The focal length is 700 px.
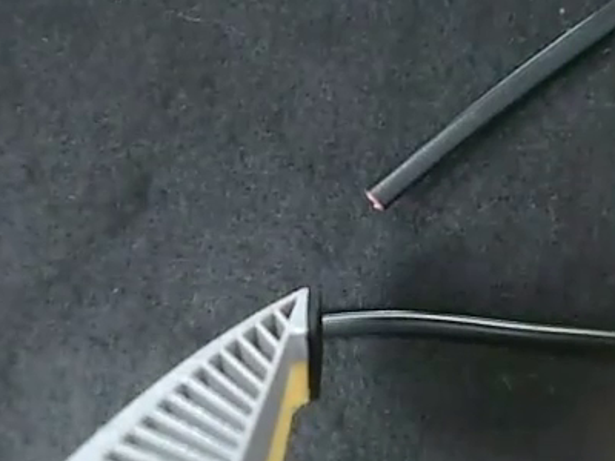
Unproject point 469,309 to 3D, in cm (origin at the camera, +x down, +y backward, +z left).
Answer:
(1.5, -13.3, -3.1)

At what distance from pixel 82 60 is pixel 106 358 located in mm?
66

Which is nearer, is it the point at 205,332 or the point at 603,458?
the point at 603,458

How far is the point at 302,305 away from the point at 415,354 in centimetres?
3.3

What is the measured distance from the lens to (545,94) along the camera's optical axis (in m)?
0.131

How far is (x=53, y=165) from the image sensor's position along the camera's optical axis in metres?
0.159

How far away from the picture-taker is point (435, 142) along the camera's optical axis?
13.5 cm

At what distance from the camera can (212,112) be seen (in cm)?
14.9

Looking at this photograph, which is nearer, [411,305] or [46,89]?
[411,305]

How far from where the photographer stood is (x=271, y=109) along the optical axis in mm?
146

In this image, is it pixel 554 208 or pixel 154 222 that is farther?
pixel 154 222

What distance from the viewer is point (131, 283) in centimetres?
15.3

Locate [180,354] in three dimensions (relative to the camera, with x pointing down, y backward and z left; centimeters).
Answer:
(2.6, -14.9, 2.6)

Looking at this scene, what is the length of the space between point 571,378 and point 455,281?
0.027m

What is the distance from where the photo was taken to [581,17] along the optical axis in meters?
0.130

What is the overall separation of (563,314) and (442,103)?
47mm

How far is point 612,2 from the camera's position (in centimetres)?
12.8
